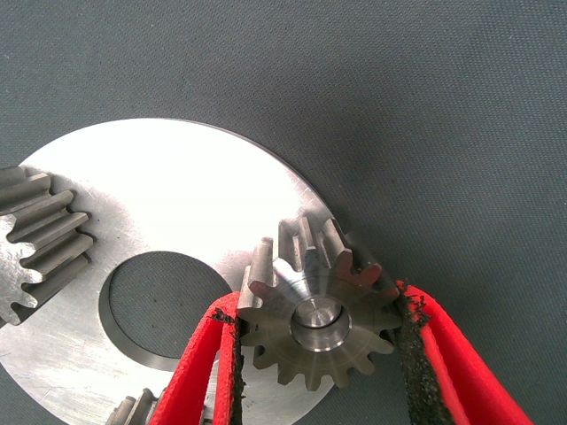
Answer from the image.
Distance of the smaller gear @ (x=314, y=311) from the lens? 3.5 in
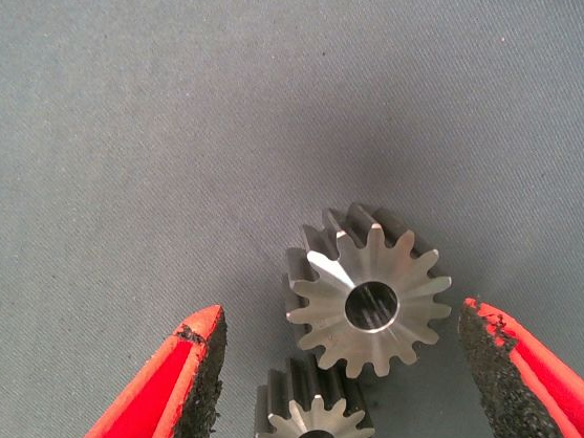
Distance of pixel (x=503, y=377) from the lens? 2.9 in
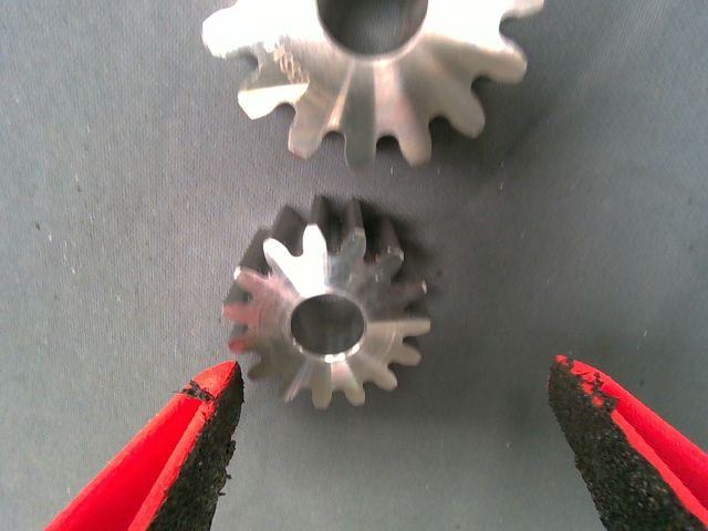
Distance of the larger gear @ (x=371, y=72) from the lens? 2.4 in
